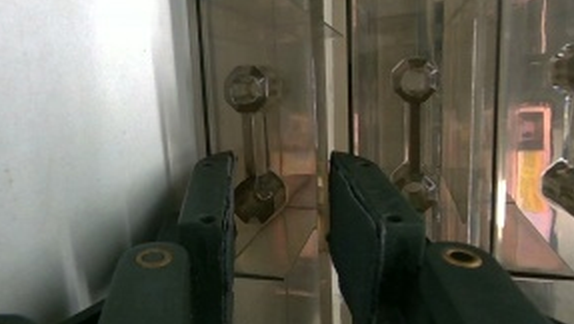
**Judging from the image, how far is the surface at <357, 301> from the surface at <15, 303>?**
5.6 cm.

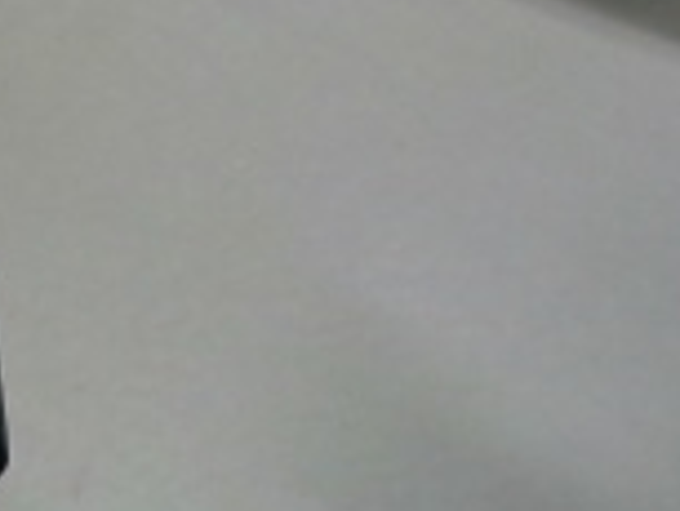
**Judging from the image, how far is the surface at <264, 348> from the surface at <180, 295>?**
2.1 cm.

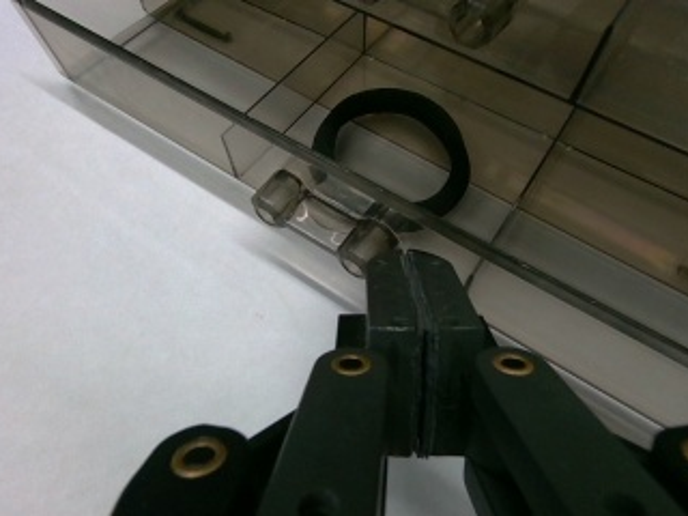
**Judging from the image, how far is the surface at <538, 390> from the surface at <254, 46>?**
15.3 cm.

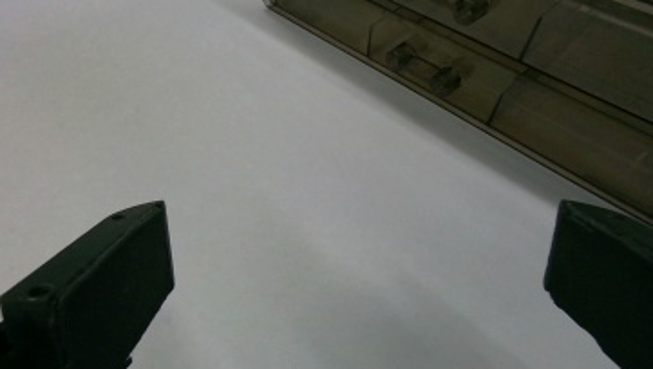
**Judging from the image, how far is the surface at <80, 58> from the surface at <268, 149>?**
12.9 cm.

